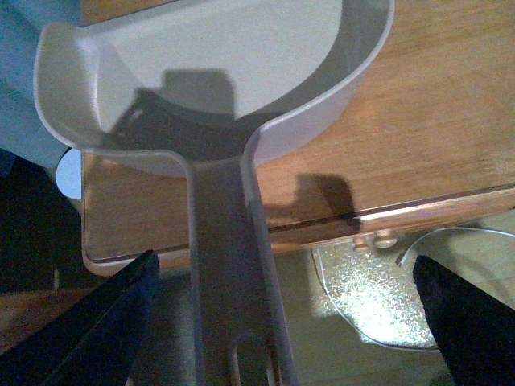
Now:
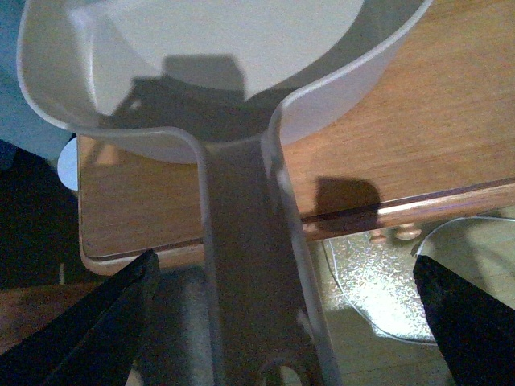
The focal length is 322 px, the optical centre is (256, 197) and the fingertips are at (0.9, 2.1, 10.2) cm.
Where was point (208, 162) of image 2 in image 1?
[195, 179]
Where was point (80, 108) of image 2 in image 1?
[86, 128]
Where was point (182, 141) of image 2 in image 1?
[174, 161]
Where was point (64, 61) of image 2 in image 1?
[73, 86]
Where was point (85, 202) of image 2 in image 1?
[88, 210]
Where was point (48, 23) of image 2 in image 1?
[61, 51]
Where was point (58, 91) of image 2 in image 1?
[68, 113]
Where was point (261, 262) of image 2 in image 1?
[234, 263]
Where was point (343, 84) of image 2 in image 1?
[311, 114]
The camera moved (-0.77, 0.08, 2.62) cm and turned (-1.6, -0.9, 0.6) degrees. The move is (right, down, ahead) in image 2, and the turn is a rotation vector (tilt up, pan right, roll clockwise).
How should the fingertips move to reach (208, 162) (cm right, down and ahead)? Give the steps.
Same point in image 1: (195, 179)
Lens distortion: small
Without the rotation = (195, 179) rotated by (1.6, 0.9, -0.6) degrees = (200, 171)
Parallax in y = 171 - 162 = 9 px, too small to triangulate
Depth ~ 11.4 cm
Right of the camera = (x - centre x) * depth / focal length = (208 - 256) * 11.4 / 322 = -1.7 cm
Down from the camera = (y - centre y) * depth / focal length = (162 - 197) * 11.4 / 322 = -1.2 cm
From the fingertips = (right, down, depth) - fingertips = (-1.7, -1.2, 11.4) - (0.9, 2.1, 10.2) = (-2.6, -3.3, 1.2) cm
Between the fingers? no
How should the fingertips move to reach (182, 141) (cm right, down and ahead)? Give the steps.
Same point in image 1: (174, 161)
Lens distortion: small
Without the rotation = (174, 161) rotated by (1.6, 0.9, -0.6) degrees = (179, 153)
Parallax in y = 153 - 141 = 12 px
Pixels from centre = 153 - 197 = -44 px
Depth = (focal length * move down - pixels from centre * move ahead) / parallax = (322 * 0.08 - (-44) * 2.62) / 12 = (25.76 - (-115.28)) / 12 = 141.04 / 12 = 11.8 cm
Right of the camera = (x - centre x) * depth / focal length = (182 - 256) * 11.8 / 322 = -2.7 cm
Down from the camera = (y - centre y) * depth / focal length = (141 - 197) * 11.8 / 322 = -2.1 cm
From the fingertips = (right, down, depth) - fingertips = (-2.7, -2.1, 11.8) - (0.9, 2.1, 10.2) = (-3.6, -4.2, 1.6) cm
Between the fingers? no
